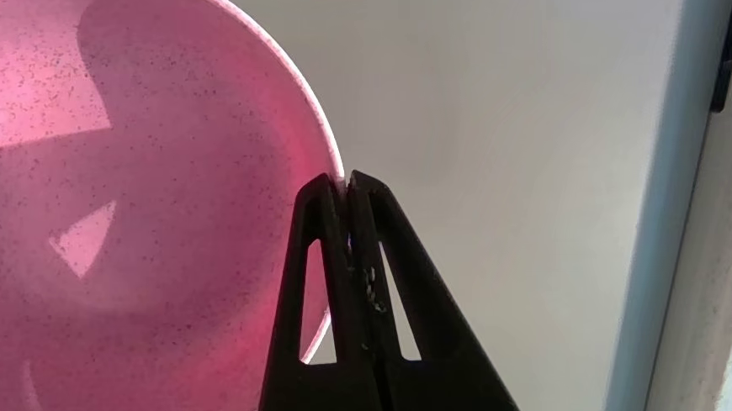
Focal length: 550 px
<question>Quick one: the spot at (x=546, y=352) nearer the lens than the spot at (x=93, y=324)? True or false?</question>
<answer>False</answer>
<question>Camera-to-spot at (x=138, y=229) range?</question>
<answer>17.6 cm</answer>
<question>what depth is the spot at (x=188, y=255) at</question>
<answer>17.9 cm</answer>
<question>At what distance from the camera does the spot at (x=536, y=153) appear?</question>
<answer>23.9 cm</answer>
